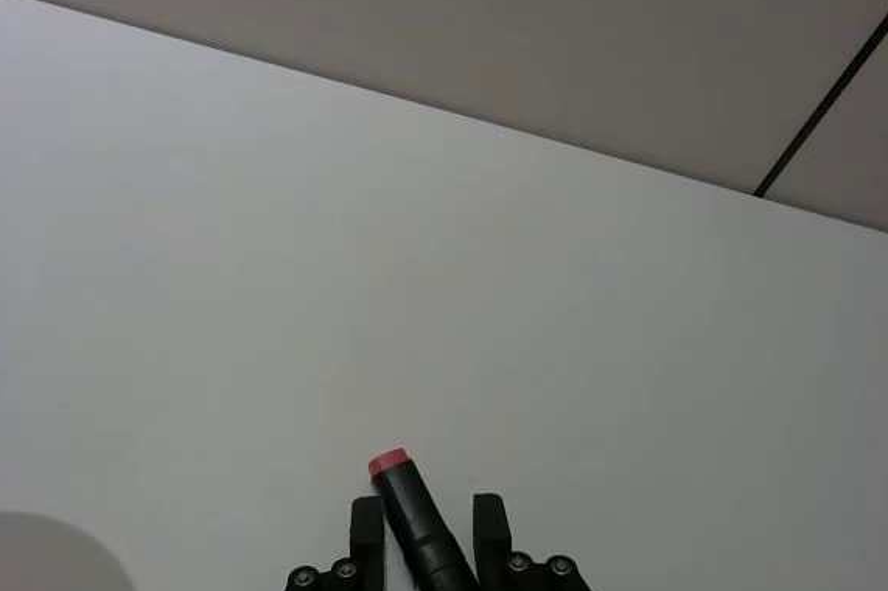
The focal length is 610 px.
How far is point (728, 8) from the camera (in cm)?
23.3
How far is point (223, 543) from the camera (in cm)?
18.9
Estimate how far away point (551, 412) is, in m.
0.22
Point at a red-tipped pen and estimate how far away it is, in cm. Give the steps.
Position in the image: (403, 495)
Opposite edges: (406, 565), (457, 542)
Apparent span = √((457 - 406)² + (565 - 542)²) = 56 px
Actual span ≈ 1.5 cm
Depth = focal length · actual span / apparent span = 610 · 1.5 / 56 = 16.3 cm
